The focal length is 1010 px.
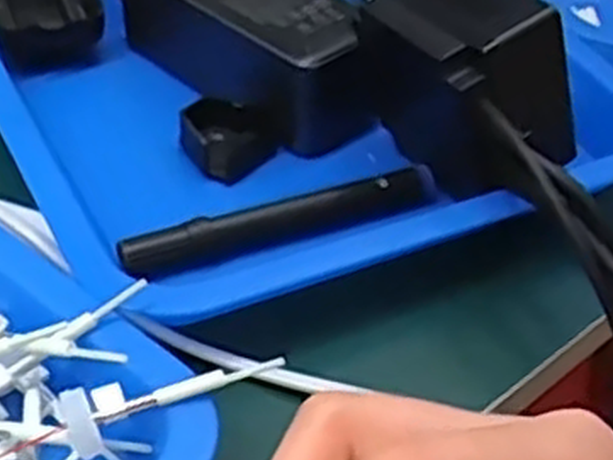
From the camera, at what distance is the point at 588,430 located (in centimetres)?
19.8

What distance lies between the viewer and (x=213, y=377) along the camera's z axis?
1.002 ft

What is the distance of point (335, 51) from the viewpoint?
0.43 meters

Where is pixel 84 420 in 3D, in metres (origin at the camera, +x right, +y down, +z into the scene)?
(-0.064, 0.055, 0.291)

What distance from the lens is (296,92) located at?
431 millimetres

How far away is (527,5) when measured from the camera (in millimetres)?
370

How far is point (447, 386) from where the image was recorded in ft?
1.24

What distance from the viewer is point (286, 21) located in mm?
437

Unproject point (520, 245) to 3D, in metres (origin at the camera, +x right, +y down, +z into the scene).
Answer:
(0.082, 0.006, 0.386)

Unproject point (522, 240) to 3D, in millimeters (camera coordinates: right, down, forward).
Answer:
(83, 4, 385)

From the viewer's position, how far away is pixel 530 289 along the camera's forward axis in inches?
15.07

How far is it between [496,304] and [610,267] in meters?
0.07

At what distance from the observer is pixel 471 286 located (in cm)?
38.8

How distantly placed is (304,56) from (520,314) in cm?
13.8
